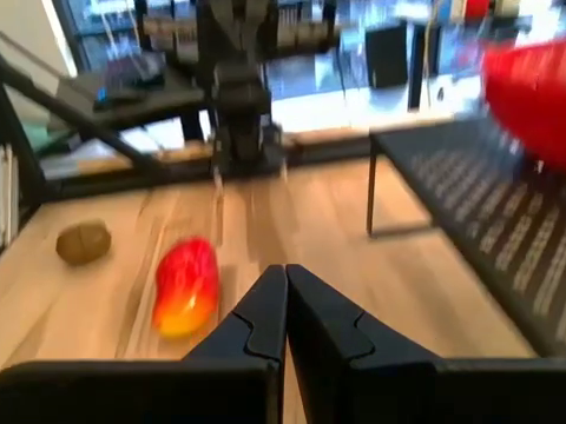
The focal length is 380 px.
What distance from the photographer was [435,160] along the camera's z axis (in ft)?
1.059

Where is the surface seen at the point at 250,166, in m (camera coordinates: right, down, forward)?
(-0.054, -0.074, 0.623)

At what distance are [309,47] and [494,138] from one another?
0.623 ft

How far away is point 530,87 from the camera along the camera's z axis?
0.831 ft

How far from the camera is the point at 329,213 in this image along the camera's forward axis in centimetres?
52.1

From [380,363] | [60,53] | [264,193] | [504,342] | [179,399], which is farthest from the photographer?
[60,53]

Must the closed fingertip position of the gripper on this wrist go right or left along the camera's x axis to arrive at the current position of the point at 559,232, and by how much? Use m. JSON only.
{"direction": "right", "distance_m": 0.159}

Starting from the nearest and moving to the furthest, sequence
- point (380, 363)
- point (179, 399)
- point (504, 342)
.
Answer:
point (179, 399), point (380, 363), point (504, 342)

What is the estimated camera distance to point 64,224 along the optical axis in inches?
22.12

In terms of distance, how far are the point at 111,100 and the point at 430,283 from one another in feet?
2.517

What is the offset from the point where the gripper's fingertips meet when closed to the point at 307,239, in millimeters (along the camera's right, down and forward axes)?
(27, 16, 367)

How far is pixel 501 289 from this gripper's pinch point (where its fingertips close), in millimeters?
144

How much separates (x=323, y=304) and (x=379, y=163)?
57.8 centimetres

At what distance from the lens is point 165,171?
624 millimetres

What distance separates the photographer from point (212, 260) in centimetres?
39.2

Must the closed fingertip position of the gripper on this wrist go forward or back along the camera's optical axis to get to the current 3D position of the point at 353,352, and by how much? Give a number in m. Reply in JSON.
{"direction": "back", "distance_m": 0.049}

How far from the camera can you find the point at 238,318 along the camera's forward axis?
0.071 m

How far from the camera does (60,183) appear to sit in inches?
25.51

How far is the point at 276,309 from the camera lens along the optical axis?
0.248 ft

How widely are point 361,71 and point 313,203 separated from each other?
10.736ft

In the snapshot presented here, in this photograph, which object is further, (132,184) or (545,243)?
(132,184)

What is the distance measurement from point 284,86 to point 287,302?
3547mm

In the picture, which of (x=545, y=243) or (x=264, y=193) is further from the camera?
(x=264, y=193)

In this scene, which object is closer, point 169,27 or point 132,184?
point 169,27

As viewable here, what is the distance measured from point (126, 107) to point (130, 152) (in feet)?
0.991

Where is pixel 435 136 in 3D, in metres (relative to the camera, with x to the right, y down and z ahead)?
(0.140, -0.070, 0.364)

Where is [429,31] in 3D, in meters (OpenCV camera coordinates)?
(0.789, -0.980, 2.122)
